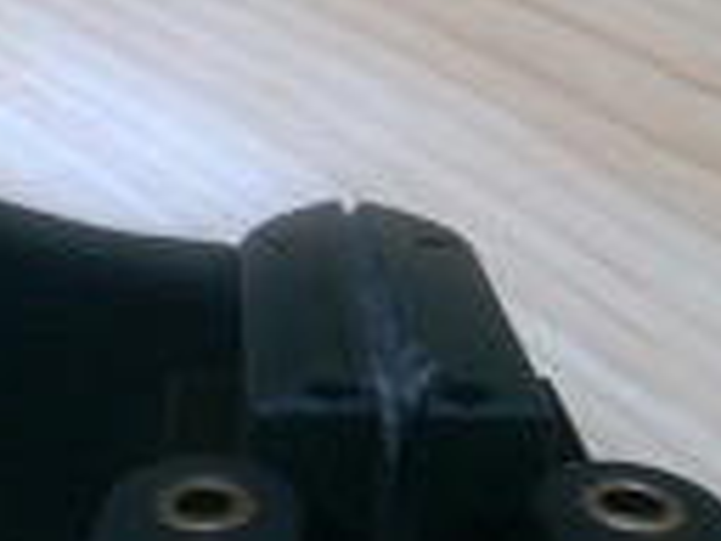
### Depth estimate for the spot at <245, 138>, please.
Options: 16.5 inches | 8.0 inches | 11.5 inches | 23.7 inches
8.0 inches

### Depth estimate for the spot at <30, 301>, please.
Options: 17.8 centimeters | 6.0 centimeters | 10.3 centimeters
17.8 centimeters

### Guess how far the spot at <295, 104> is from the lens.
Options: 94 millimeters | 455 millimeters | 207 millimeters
207 millimeters

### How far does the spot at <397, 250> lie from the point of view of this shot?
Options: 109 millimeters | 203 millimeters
109 millimeters

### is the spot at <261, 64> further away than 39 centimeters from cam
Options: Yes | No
No

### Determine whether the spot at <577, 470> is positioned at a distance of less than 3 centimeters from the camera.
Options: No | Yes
No

